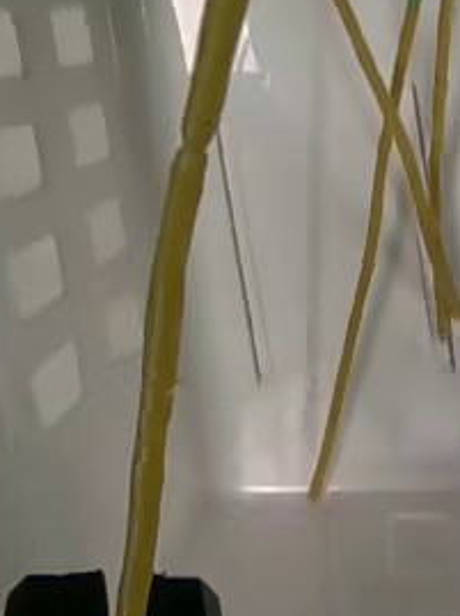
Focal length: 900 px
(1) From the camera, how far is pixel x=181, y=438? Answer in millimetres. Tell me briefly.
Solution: Pixel x=181, y=438 sits about 263 mm away.
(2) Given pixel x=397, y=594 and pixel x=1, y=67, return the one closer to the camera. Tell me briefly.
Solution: Pixel x=1, y=67 is nearer.
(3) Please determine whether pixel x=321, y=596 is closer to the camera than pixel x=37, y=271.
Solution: nope
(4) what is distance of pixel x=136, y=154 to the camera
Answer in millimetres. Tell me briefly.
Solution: I'd estimate 247 mm.
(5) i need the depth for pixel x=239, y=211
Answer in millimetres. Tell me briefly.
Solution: Roughly 252 mm from the viewpoint.
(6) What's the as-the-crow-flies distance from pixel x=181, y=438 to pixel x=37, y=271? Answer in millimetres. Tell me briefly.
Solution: It comes to 84 mm.
